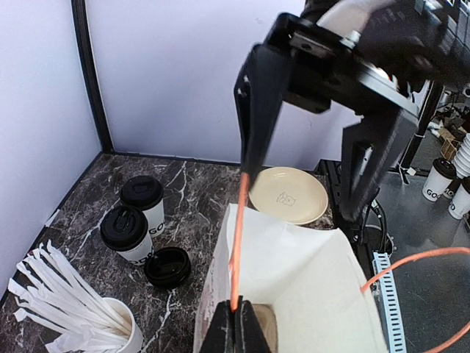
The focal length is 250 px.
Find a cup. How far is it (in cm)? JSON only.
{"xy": [142, 191], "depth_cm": 46.0}
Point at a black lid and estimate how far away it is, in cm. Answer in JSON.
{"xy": [125, 226], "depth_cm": 39.5}
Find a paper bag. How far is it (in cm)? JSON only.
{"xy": [301, 271], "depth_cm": 27.4}
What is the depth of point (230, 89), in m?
0.658
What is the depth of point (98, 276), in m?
0.440
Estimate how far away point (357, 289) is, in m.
0.193
